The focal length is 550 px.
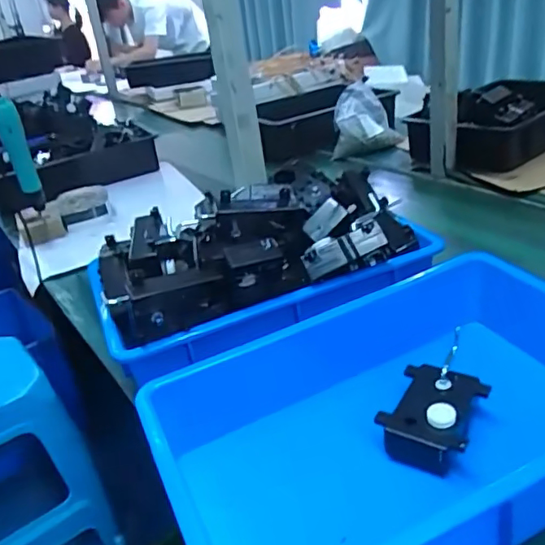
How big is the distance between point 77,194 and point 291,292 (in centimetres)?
84.5

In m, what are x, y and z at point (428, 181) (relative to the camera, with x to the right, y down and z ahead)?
(0.333, -0.194, 1.167)

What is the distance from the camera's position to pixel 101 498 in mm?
1299

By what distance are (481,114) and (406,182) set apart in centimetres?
20.5

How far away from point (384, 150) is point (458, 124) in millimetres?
259

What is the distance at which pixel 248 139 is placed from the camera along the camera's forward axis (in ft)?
2.891

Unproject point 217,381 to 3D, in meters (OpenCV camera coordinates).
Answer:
(-0.061, 0.122, 0.613)

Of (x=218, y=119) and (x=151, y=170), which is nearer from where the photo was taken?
(x=151, y=170)

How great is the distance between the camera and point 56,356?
1.509m

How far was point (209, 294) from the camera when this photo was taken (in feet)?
1.951

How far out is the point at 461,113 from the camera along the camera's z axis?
3.813 ft

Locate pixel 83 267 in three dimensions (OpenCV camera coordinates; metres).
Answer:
(-0.343, -0.009, 1.018)

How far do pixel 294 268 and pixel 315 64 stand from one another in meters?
1.285

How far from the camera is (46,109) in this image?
1.722m

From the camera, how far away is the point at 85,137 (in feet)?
4.830

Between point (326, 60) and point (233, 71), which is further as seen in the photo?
point (326, 60)

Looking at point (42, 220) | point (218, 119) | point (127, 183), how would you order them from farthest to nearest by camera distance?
point (218, 119), point (127, 183), point (42, 220)

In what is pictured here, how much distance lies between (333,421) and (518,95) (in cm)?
88.6

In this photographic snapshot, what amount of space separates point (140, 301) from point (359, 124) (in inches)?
37.37

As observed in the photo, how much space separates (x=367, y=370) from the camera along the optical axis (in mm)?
614

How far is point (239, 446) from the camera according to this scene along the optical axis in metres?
0.560

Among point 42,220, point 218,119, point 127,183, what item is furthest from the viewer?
point 218,119

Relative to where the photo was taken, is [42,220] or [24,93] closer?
[42,220]
